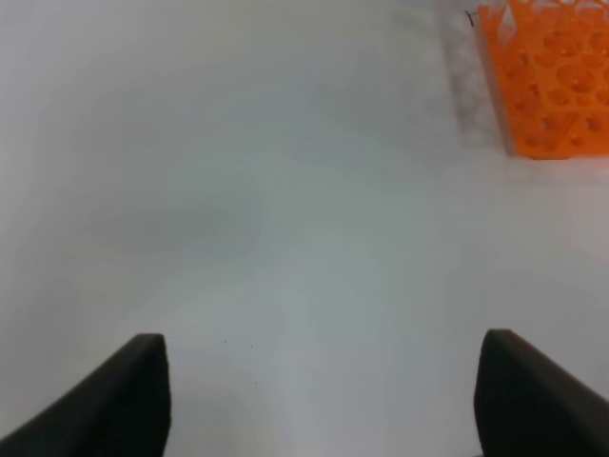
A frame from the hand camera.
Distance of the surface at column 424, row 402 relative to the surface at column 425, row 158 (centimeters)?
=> 18.7
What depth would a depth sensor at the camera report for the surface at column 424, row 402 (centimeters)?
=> 34.4
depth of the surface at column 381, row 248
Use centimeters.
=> 39.8
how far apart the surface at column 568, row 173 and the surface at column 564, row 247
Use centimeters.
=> 6.8
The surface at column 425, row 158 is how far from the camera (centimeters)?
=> 44.3
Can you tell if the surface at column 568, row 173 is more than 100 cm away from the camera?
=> no
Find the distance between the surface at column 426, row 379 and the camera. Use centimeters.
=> 35.1
